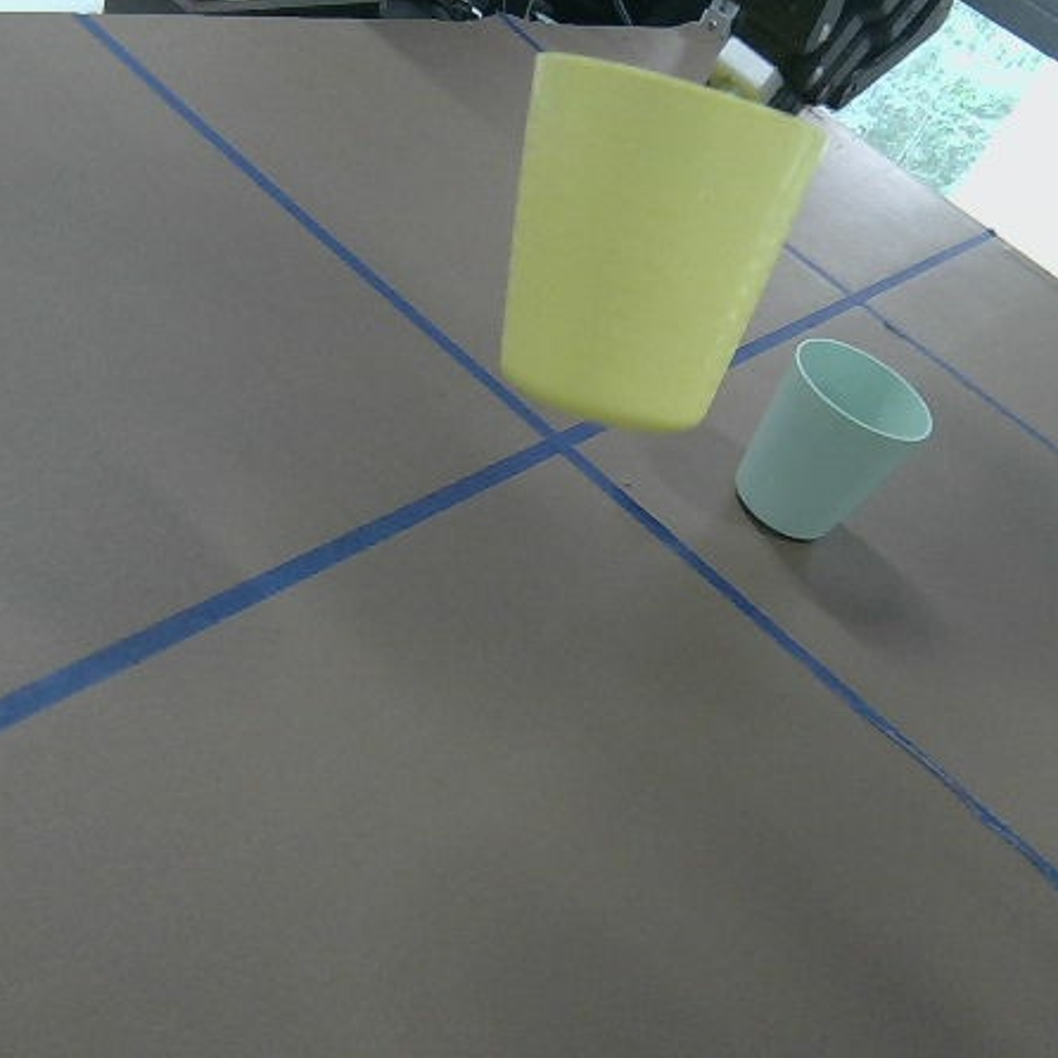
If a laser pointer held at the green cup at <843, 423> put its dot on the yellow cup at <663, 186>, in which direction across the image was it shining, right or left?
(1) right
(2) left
(2)
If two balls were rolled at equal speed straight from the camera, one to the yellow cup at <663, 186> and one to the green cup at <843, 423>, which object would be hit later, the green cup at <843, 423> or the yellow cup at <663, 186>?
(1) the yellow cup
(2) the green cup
(2)
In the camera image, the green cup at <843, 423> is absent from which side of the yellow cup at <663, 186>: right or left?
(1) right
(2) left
(2)
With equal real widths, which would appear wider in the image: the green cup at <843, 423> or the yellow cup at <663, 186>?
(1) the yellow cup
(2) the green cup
(1)
